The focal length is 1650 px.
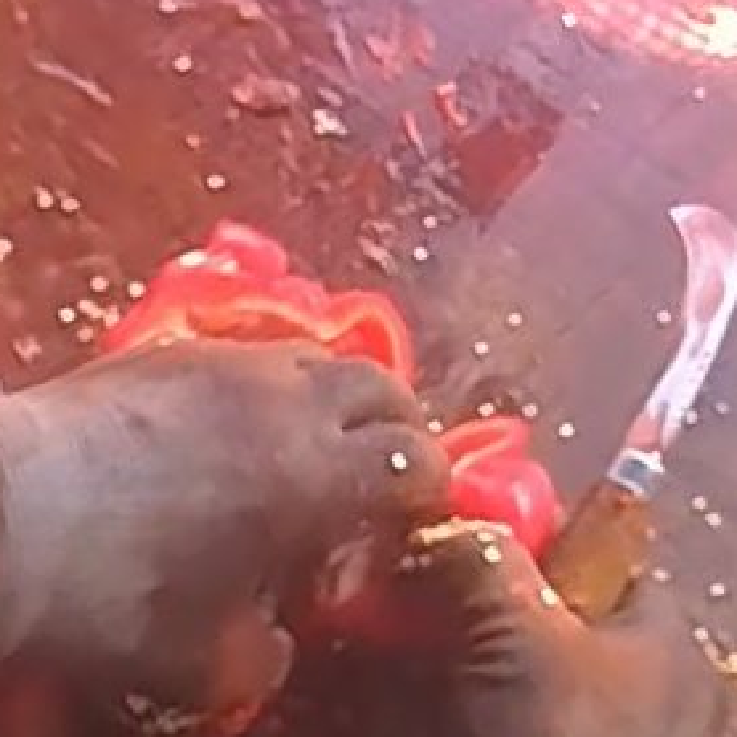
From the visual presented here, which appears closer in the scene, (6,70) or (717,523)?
(717,523)

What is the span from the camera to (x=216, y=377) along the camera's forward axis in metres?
0.428

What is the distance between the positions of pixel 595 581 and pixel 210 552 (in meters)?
0.115

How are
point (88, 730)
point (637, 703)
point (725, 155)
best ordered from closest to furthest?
point (637, 703) → point (725, 155) → point (88, 730)

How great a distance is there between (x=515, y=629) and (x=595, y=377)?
14.8cm

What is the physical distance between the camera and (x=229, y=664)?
0.445 m

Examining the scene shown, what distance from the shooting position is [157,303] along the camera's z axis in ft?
1.661

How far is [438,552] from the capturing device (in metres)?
0.450

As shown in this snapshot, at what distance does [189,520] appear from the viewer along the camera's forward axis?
1.348 ft

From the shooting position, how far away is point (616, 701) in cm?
42.8

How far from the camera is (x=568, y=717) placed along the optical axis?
41.7 cm

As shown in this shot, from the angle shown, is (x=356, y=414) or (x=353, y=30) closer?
(x=356, y=414)

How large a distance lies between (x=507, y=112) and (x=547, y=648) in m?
0.236

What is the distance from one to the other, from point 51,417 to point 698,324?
0.637 ft

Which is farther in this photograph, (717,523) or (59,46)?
(59,46)

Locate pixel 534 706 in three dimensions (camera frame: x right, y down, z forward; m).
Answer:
(0.041, 0.084, 0.418)

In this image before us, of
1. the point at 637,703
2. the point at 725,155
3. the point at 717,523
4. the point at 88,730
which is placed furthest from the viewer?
the point at 88,730

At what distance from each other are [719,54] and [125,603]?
0.330 meters

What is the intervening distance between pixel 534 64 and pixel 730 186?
0.086 meters

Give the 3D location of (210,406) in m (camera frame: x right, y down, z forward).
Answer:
(-0.040, 0.010, 0.423)

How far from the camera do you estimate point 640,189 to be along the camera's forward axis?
1.938 feet

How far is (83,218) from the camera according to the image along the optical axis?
58.0 centimetres

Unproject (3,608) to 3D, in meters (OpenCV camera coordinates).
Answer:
(-0.087, 0.057, 0.402)
